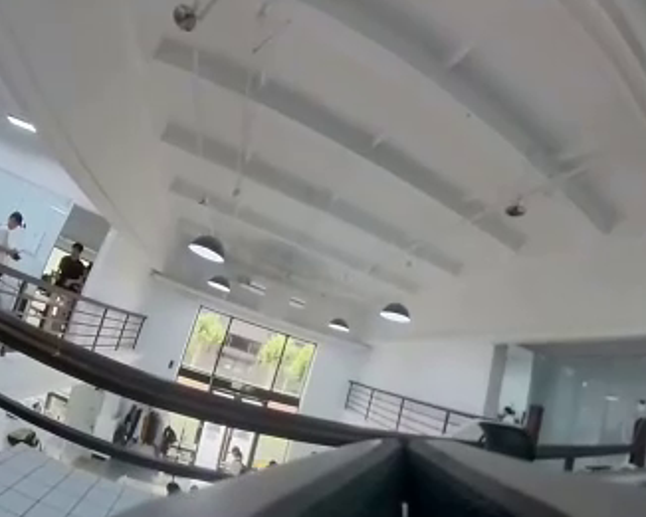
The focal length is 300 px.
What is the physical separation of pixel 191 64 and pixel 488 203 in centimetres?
402.0

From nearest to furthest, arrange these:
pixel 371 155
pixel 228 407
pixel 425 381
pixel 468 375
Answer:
pixel 228 407 < pixel 371 155 < pixel 468 375 < pixel 425 381

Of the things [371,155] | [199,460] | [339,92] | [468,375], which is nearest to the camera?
[339,92]

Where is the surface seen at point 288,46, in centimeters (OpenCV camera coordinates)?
(-41.4, -205.5, 269.4)

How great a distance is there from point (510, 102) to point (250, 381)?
6676mm

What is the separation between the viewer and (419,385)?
199.41 inches

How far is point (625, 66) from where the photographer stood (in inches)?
48.80

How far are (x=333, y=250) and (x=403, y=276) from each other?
5.144ft

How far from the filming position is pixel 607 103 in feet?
5.537

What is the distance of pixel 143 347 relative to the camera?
609.5 centimetres

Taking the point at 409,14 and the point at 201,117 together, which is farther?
the point at 201,117

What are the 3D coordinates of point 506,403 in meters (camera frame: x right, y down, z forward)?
(3.184, 2.584, 4.251)

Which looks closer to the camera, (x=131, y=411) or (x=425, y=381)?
(x=425, y=381)

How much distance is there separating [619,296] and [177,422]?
336.67 inches

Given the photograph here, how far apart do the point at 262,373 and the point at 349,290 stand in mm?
2715

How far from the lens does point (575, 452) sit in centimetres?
111.1

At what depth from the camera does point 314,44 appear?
2.589 meters

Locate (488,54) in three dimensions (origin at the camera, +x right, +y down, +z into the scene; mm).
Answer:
(1229, -1707, 1953)

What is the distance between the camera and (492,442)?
78.9cm

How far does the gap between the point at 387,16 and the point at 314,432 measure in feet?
9.209

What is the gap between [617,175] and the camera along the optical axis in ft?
7.119

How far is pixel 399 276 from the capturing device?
20.323 ft

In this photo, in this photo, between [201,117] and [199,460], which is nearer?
[201,117]
